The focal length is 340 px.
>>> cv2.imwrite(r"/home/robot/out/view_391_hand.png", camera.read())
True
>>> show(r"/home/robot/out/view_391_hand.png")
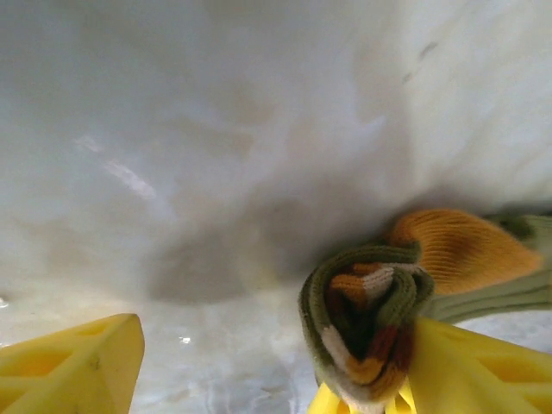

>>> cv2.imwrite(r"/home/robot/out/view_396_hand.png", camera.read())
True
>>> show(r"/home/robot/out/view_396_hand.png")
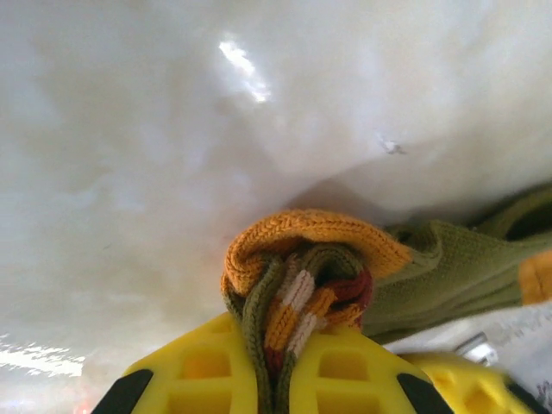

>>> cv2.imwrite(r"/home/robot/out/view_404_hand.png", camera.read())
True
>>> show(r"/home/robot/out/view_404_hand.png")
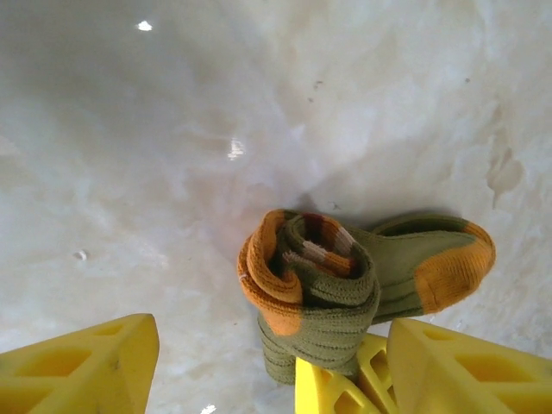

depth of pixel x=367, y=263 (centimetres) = 12.3
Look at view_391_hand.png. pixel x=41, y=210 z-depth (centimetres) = 6.3
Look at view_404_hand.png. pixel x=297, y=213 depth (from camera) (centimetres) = 14.8
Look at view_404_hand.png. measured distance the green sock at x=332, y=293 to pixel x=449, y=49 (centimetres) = 11.4
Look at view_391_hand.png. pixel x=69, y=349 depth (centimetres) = 7.1
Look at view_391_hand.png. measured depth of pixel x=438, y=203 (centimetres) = 11.2
